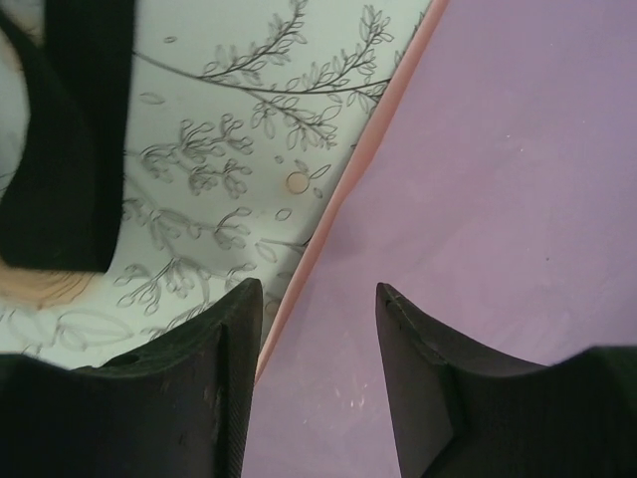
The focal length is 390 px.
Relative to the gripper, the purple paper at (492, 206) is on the right.
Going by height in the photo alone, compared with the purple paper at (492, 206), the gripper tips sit lower.
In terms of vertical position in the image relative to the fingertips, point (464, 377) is further down.
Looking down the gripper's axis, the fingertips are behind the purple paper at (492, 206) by 5.1 centimetres.
